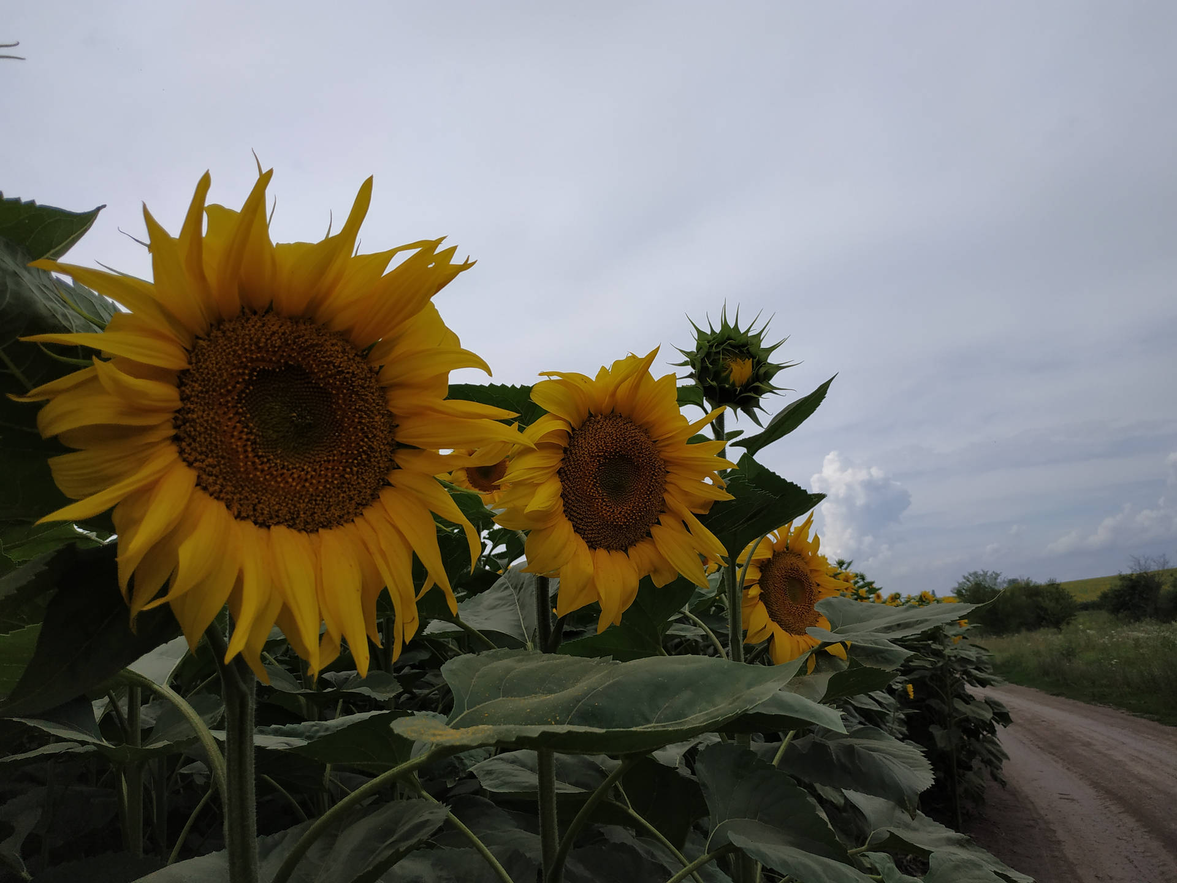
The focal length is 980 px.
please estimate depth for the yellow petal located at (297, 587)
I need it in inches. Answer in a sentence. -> The distance from the camera to the yellow petal located at (297, 587) comes out to 18.0 inches.
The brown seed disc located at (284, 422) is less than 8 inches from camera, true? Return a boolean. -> False
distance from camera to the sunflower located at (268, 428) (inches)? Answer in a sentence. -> The camera sees the sunflower located at (268, 428) at a depth of 19.2 inches.
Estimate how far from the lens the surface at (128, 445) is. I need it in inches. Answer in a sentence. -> Relative to the camera, the surface at (128, 445) sits at a depth of 17.0 inches.
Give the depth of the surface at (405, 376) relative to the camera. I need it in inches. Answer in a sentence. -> The estimated depth of the surface at (405, 376) from the camera is 20.3 inches.
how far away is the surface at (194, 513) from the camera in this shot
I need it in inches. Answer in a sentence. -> The image puts the surface at (194, 513) at a depth of 17.5 inches.
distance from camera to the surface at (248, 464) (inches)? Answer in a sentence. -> Along the camera's viewing axis, the surface at (248, 464) is 18.6 inches out.
